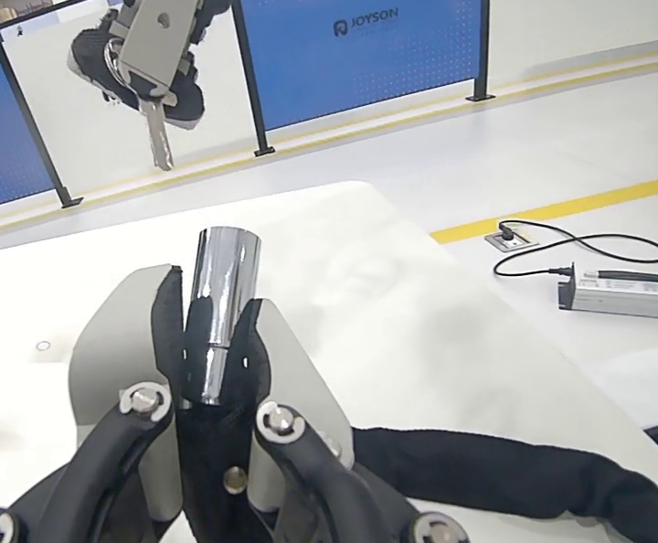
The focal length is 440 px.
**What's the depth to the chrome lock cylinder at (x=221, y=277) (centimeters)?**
Roughly 11.9 cm.

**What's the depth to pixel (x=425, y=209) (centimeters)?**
Roughly 200.3 cm.

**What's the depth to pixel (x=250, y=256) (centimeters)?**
Roughly 12.8 cm.

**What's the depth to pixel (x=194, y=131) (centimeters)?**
Roughly 297.7 cm.

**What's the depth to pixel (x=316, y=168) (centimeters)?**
Roughly 268.6 cm.

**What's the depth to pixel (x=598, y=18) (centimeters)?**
Roughly 326.5 cm.

